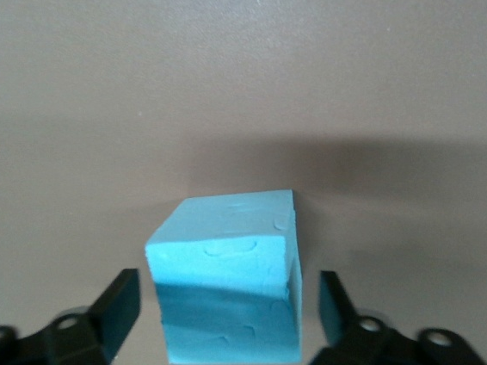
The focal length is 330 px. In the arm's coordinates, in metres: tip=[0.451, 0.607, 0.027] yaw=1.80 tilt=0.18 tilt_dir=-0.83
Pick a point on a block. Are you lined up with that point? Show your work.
Block: pixel (222, 256)
Spot straight below the gripper: (232, 281)
Gap right in the image: about 0.002 m
Gap up in the image: about 0.026 m
Image right, in the arm's axes = (cos(yaw), sin(yaw)) = (cos(1.80), sin(1.80)) = (-0.227, 0.974)
Image up, in the arm's axes = (-sin(yaw), cos(yaw)) = (-0.974, -0.227)
Move = gap right * image right + gap up * image up = 0.002 * (-0.227, 0.974) + 0.026 * (-0.974, -0.227) = (-0.026, -0.004) m
Target = tip + move = (0.451, 0.607) + (-0.026, -0.004) = (0.425, 0.603) m
Length of the move = sqrt((-0.026)^2 + (-0.004)^2) = 0.026 m
Lined up (within 0.02 m)? 0.026 >= 0.02, so no
